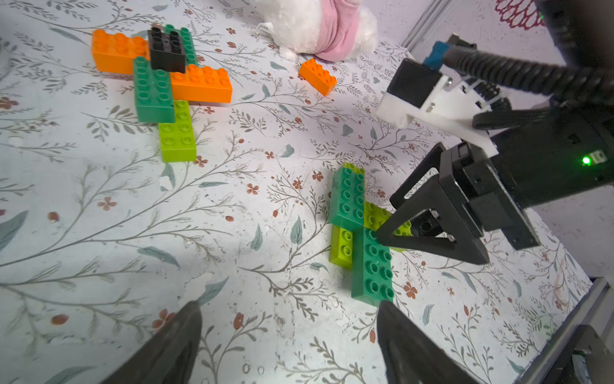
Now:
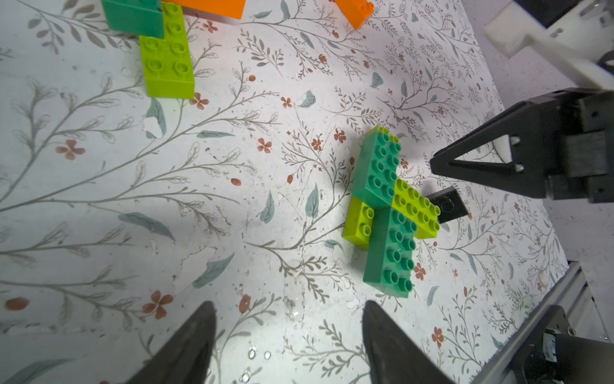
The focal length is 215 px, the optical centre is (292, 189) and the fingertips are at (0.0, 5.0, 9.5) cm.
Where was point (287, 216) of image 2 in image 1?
[274, 244]
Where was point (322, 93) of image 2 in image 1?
[299, 145]
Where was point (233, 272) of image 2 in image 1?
[228, 293]
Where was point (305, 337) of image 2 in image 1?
[296, 353]
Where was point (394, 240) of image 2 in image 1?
[370, 254]
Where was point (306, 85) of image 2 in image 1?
[285, 141]
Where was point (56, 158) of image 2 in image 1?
[97, 210]
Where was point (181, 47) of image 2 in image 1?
[187, 126]
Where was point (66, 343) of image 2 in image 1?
[92, 352]
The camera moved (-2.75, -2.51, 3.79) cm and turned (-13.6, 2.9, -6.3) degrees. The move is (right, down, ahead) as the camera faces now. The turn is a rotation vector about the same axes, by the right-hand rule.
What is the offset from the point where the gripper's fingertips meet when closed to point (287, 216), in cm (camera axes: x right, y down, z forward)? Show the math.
Match in image 1: (274, 244)
Lens distortion: small, but non-square pixels can throw off triangulation
Depth ≈ 18.4 cm
Right of the camera ≈ -0.4 cm
Down from the camera ≈ 2.1 cm
From the fingertips = (right, down, depth) - fingertips = (-0.4, 2.1, 18.4) - (0.0, 5.0, 9.5) = (-0.4, -2.9, 8.9) cm
Between the fingers? no
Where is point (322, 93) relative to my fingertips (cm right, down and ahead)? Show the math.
Match in image 1: (299, 145)
Lens distortion: small
Corrected for the turn = (299, 145) rotated by (13.6, -2.9, 6.3) degrees = (296, 89)
Parallax in x = 296 - 322 = -26 px
Pixels from centre = 296 - 292 = 4 px
Depth = (focal length × move right - pixels from centre × move ahead) / parallax = (215 × (-2.75) - 4 × 3.79) / (-26) = (-591.25 - 15.16) / (-26) = -606.41 / (-26) = 23.3 cm
Right of the camera ≈ 3.3 cm
Down from the camera ≈ -9.8 cm
From the fingertips = (right, down, depth) - fingertips = (3.3, -9.8, 23.3) - (0.0, 5.0, 9.5) = (3.3, -14.8, 13.8) cm
Between the fingers? no
